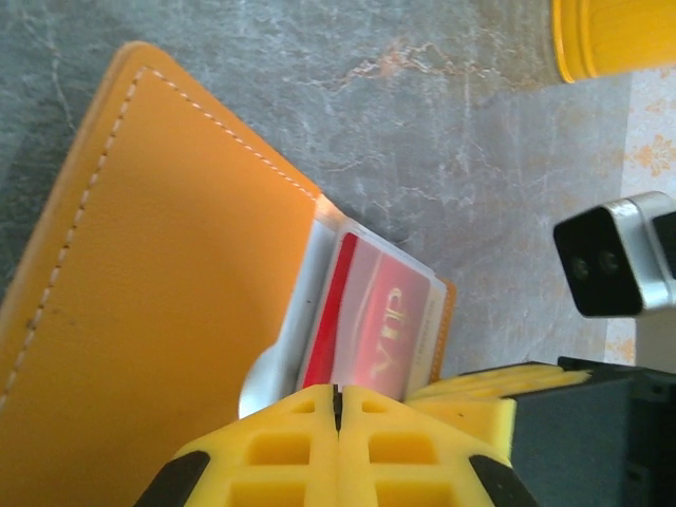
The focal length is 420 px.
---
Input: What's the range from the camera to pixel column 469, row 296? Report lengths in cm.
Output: 21.1cm
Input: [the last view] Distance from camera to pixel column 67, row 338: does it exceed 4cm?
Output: yes
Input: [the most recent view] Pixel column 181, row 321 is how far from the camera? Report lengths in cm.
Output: 8.2cm
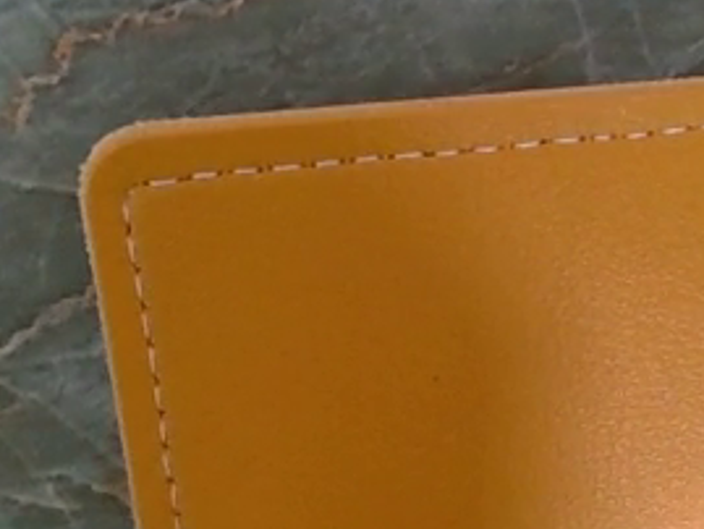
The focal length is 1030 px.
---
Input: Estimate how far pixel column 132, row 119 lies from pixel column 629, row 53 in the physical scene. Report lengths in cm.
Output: 4.1cm
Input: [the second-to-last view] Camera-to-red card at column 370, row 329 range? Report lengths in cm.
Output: 12.5cm
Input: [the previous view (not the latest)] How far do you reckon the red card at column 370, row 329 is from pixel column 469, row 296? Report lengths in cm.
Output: 10.3cm
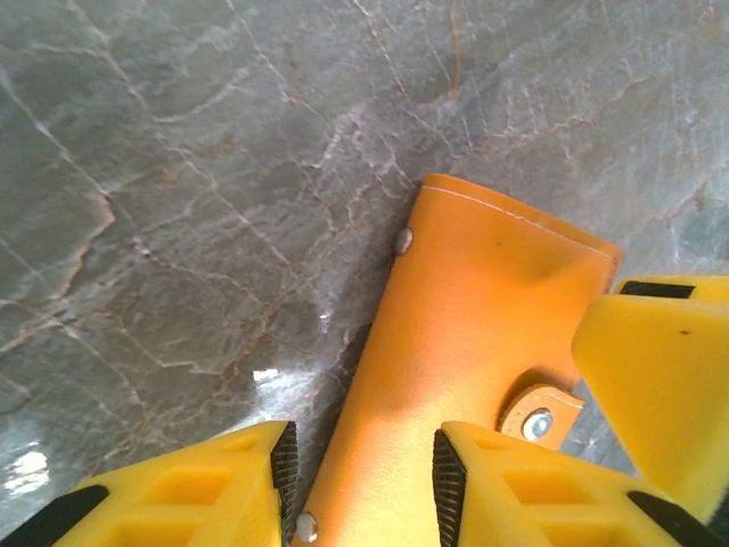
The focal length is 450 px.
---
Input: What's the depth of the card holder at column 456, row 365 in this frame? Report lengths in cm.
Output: 10.6cm
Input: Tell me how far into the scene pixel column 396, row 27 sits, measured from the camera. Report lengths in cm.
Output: 9.2cm
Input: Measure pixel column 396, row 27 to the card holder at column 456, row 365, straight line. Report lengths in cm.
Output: 7.5cm
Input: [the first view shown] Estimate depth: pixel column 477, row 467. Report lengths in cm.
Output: 6.0cm
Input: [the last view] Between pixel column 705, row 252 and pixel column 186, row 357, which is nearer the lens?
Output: pixel column 186, row 357
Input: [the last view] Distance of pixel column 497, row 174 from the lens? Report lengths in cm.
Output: 11.8cm
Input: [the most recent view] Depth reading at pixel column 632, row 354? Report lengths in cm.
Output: 8.2cm
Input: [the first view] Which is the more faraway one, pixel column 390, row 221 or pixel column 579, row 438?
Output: pixel column 390, row 221
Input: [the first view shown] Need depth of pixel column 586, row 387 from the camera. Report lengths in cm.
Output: 12.0cm
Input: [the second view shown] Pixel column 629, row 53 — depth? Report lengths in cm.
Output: 8.6cm
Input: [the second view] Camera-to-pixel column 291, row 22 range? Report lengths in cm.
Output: 8.2cm
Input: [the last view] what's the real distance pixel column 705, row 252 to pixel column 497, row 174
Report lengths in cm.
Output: 13.9cm
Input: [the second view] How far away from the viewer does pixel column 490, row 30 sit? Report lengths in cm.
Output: 8.4cm
